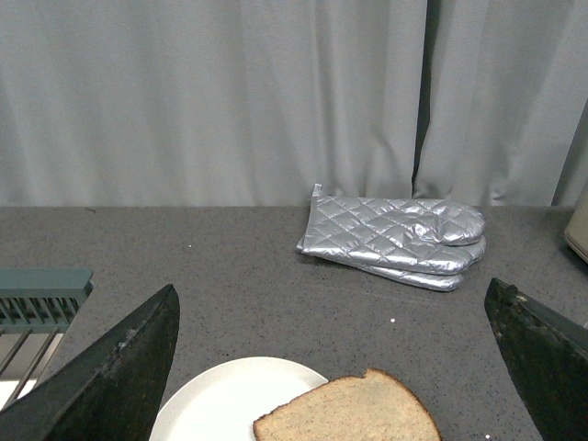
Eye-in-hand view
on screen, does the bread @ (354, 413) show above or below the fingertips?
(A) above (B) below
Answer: B
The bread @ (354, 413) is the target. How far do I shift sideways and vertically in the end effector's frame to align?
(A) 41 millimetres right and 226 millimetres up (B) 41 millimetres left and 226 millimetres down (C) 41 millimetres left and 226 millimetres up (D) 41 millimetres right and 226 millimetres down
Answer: D
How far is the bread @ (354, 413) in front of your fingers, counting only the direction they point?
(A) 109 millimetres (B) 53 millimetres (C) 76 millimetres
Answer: A
